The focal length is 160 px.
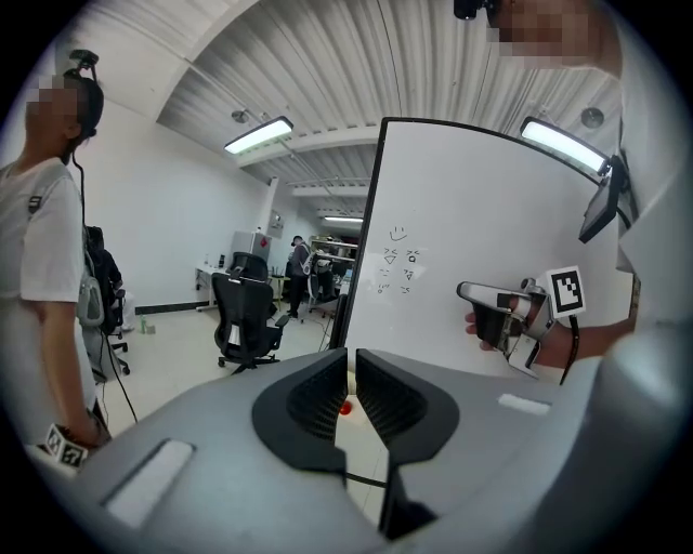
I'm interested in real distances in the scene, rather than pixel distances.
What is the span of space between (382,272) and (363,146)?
2.282m

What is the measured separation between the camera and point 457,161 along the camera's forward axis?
1.108 feet

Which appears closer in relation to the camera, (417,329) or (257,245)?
(417,329)

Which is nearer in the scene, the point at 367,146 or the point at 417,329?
the point at 417,329

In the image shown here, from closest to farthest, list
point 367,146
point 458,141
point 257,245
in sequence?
point 458,141, point 367,146, point 257,245

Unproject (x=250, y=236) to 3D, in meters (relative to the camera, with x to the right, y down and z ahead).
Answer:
(-1.683, -0.625, 2.543)

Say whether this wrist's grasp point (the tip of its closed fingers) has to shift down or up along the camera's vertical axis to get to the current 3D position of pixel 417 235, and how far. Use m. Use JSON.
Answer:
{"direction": "up", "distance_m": 0.144}

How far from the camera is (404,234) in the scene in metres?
0.382

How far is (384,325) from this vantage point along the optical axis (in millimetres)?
387

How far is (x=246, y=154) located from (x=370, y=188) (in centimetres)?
315.0

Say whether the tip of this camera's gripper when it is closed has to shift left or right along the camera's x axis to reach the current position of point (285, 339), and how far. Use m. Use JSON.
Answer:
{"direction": "left", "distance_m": 0.914}

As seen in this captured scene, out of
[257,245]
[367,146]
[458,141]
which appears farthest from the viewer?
[257,245]

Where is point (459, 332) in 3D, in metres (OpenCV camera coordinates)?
(0.266, 0.144, 0.332)

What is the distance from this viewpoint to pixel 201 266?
2.205 m

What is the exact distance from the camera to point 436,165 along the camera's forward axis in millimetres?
356

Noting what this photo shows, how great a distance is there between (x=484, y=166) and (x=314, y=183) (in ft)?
11.758

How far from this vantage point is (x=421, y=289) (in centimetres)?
36.6

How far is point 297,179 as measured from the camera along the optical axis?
3.150 meters

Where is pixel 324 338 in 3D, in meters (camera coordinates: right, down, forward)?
(-0.383, 1.058, 2.498)

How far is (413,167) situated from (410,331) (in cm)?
42.8

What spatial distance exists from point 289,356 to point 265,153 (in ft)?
9.669

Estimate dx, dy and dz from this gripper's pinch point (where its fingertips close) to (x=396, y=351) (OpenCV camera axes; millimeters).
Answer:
(114, 144, 265)

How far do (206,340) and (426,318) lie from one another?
240.7 cm

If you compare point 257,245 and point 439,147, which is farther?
point 257,245

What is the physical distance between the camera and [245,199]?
2708 millimetres

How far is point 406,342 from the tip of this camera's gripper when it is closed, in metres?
0.316

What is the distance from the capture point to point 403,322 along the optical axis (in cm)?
37.5
